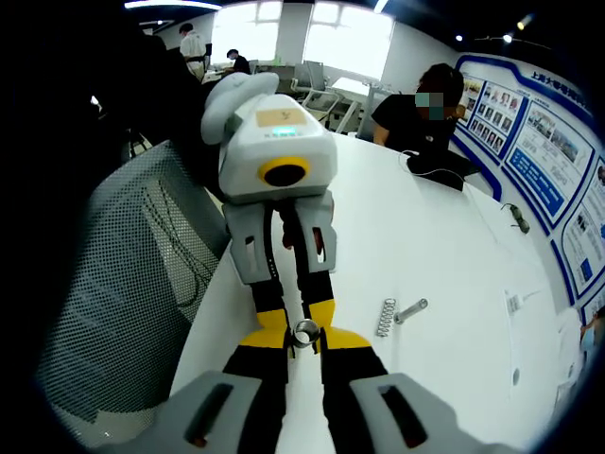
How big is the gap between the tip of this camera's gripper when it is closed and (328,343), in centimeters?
4.1

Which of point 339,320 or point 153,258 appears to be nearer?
point 153,258

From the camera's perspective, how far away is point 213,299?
0.216 metres

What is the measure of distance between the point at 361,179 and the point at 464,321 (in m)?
0.359

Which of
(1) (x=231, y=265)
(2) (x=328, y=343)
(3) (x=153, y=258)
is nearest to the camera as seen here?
(2) (x=328, y=343)

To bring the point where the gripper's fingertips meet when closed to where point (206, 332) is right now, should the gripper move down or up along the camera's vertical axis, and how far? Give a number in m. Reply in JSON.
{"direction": "down", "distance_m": 0.051}

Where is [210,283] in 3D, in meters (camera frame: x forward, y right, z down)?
(0.228, -0.121, 0.063)

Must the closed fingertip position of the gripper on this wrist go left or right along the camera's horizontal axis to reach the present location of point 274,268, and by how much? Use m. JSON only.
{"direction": "left", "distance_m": 0.028}

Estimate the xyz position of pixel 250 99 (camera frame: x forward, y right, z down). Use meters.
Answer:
(0.093, -0.032, -0.077)

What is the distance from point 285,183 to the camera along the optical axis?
0.372 feet

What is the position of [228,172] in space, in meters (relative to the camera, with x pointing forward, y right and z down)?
(0.099, -0.042, -0.033)

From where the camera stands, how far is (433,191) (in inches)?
18.05

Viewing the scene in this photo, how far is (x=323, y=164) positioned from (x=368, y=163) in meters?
0.433

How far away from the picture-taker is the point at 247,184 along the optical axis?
11.3 centimetres

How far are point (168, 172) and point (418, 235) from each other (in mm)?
408

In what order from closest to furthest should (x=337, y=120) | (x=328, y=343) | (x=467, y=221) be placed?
(x=328, y=343), (x=467, y=221), (x=337, y=120)

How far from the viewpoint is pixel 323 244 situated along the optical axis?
14.9cm

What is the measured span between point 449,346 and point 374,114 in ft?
3.162

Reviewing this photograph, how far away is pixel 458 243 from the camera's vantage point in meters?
0.342

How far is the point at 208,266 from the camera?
257mm

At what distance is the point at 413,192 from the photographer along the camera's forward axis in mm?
432

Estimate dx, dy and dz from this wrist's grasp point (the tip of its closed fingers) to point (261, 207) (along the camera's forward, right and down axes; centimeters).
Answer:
(1.8, -3.7, -8.1)

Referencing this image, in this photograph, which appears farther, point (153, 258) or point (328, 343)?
point (153, 258)

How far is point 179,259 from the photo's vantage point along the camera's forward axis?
20.9cm

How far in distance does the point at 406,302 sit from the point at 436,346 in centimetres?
8.6

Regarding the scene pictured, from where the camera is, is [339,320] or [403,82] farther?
[403,82]

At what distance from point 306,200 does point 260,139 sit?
0.239 ft
